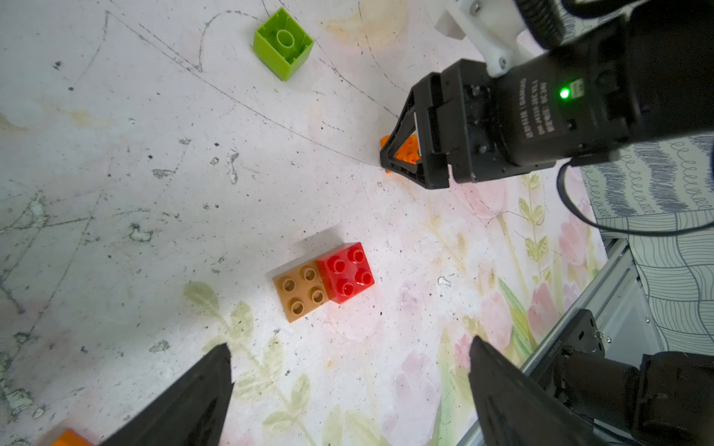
Whether the brown brick at pixel [302, 296] is to the gripper's right.
No.
How far is the red square brick at pixel [346, 271] in front of your fingers, counting only the gripper's forward direction (centimetres)?
Close to 8.1 cm.
How far does the TCP still need to travel forward to reach the level of the brown brick at pixel [302, 296] (centimetres)?
That'd be 7.5 cm.
distance left right from fingers to the red square brick at pixel [346, 271] (centimetres)?
For the red square brick at pixel [346, 271]: 0.4 cm to the left.
